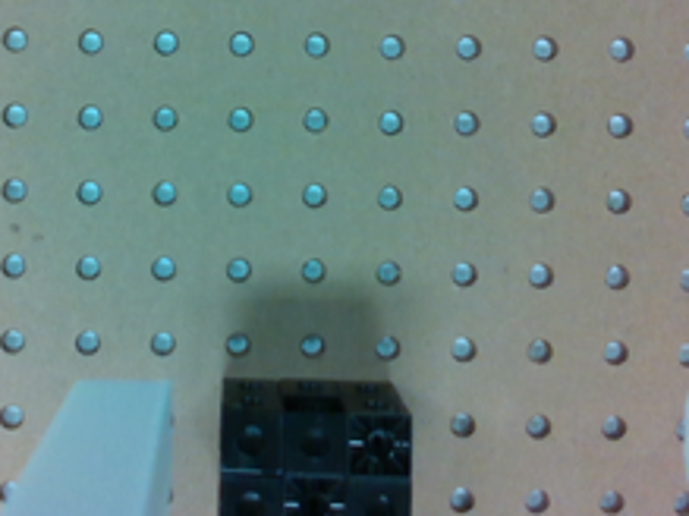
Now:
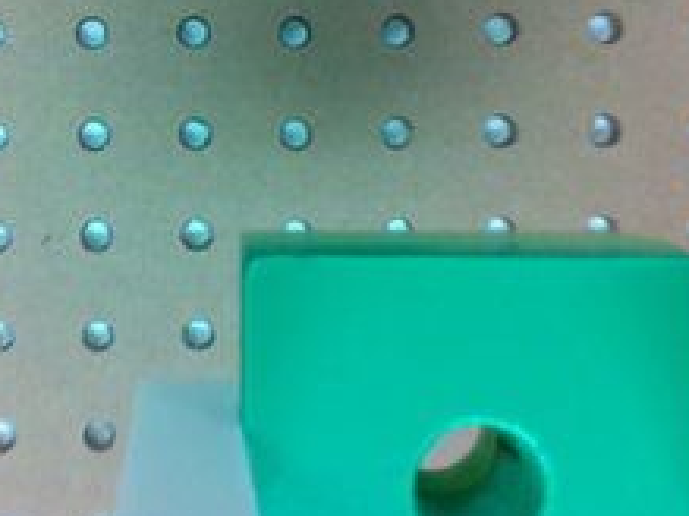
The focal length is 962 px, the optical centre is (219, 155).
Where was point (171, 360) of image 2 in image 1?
out of view
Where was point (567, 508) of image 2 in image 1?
out of view
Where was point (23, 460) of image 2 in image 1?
out of view
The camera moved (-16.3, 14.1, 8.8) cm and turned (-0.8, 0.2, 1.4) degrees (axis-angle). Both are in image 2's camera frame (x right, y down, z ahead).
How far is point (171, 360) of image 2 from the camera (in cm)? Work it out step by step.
In image 1: out of view, so can't triangulate
Depth ≈ 24.3 cm
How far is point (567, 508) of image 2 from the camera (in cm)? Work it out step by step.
In image 1: out of view, so can't triangulate
Depth ≈ 11.6 cm
